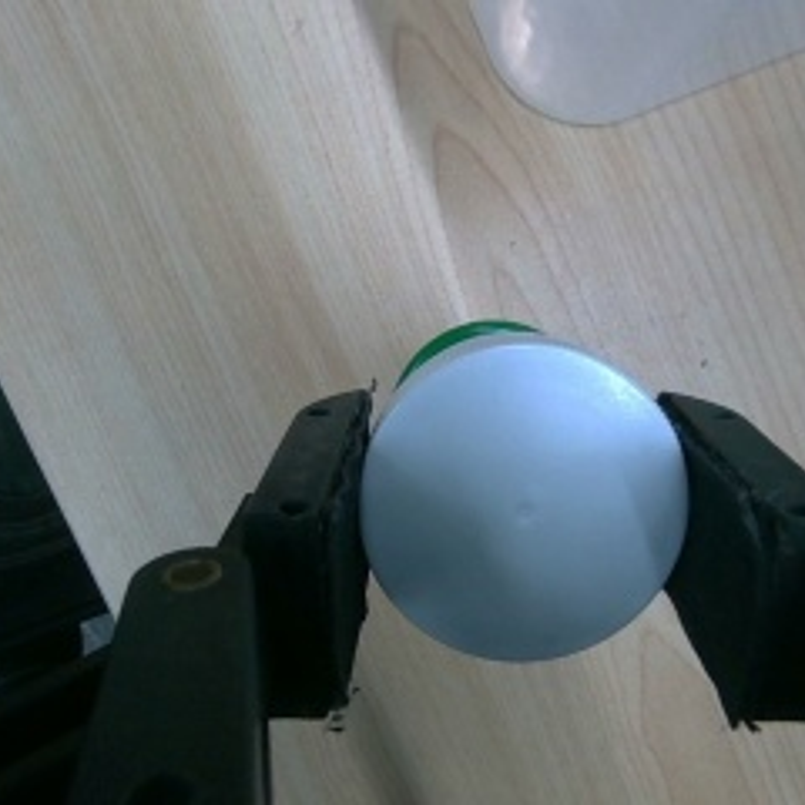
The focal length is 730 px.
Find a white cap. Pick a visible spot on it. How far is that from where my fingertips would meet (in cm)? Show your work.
Where the fingertips would meet: pixel (505, 444), depth ≈ 11.2 cm
White cap: pixel (521, 504), depth ≈ 8.1 cm
Ahead = object depth - fingertip depth = 8.1 - 11.2 = -3.1 cm
Right of the fingertips ≈ -0.1 cm
Down from the fingertips ≈ 0.5 cm
Distance = √(ahead² + right² + down²) = √((-3.1)² + (-0.1)² + 0.5²) = 3.1 cm
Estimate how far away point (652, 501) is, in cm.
8.4
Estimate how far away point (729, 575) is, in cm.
7.6
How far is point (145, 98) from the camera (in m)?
0.186
